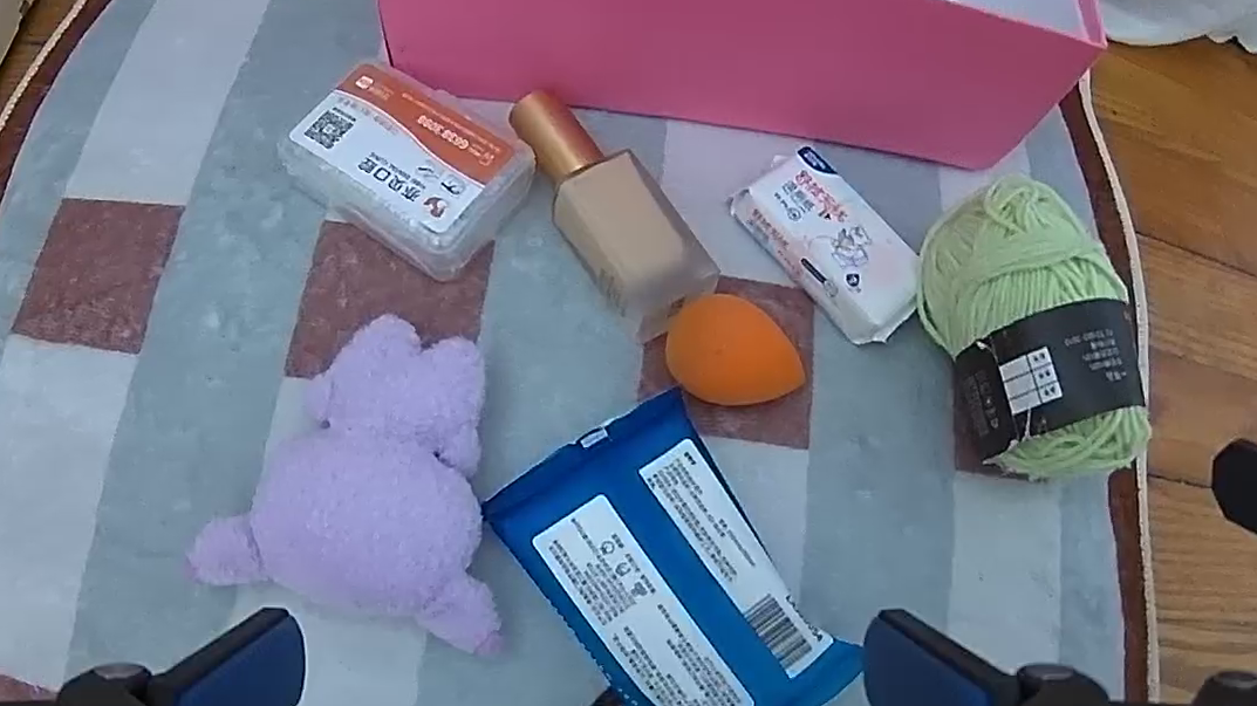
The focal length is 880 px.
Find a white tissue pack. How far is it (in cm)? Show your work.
Position in the image: (826, 246)
Edges: (765, 171), (905, 321)
Apparent size = √((905 - 765)² + (321 - 171)²) = 205 px
True size ≈ 8.3 cm
Distance = focal length × true size / apparent size = 880 × 8.3 / 205 = 35.6 cm
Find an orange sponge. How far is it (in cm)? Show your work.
Position in the image: (732, 351)
Edges: (664, 350), (799, 350)
Apparent size = 799 - 664 = 135 px
True size ≈ 5.1 cm
Distance = focal length × true size / apparent size = 880 × 5.1 / 135 = 33.2 cm
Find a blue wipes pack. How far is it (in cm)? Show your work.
Position in the image: (668, 583)
Edges: (588, 653), (756, 534)
Apparent size = √((756 - 588)² + (653 - 534)²) = 206 px
True size ≈ 7.0 cm
Distance = focal length × true size / apparent size = 880 × 7.0 / 206 = 29.9 cm
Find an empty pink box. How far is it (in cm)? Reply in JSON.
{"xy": [721, 33], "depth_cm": 30.7}
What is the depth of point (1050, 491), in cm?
33.6
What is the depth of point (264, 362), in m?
0.323
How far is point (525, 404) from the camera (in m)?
0.327
